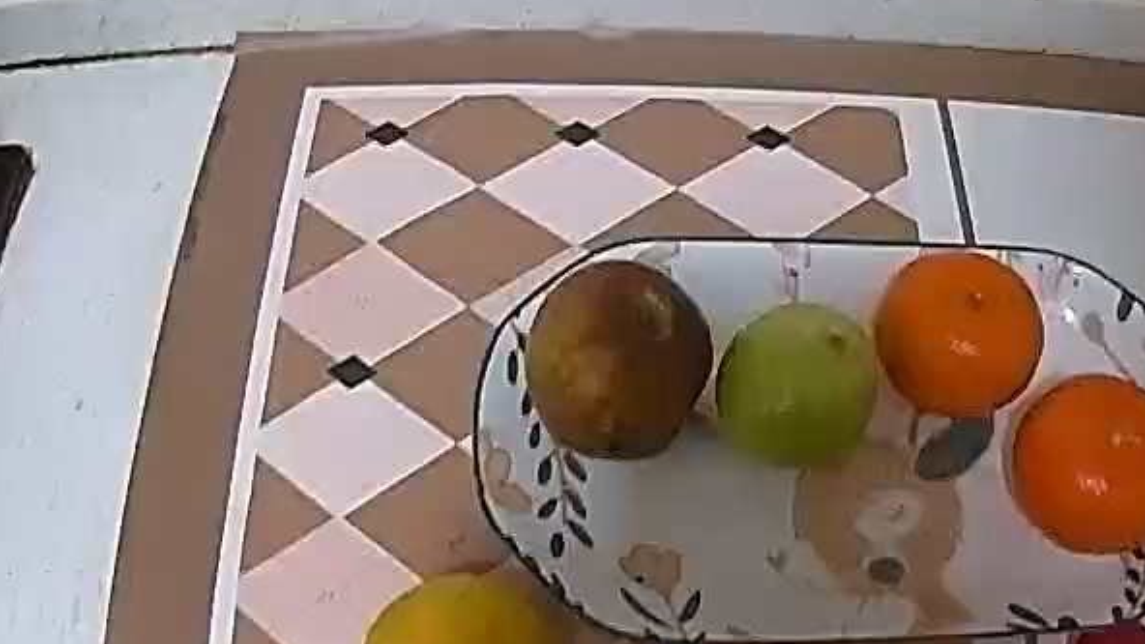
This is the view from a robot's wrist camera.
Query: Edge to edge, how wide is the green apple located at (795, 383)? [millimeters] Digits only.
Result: 54
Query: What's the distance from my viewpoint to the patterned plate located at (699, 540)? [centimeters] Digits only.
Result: 41.5
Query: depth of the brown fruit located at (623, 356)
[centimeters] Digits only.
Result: 38.4
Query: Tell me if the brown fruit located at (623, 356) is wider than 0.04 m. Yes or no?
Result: Yes.
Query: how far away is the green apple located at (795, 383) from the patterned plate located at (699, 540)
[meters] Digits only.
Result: 0.068
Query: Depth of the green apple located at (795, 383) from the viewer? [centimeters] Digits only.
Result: 38.7
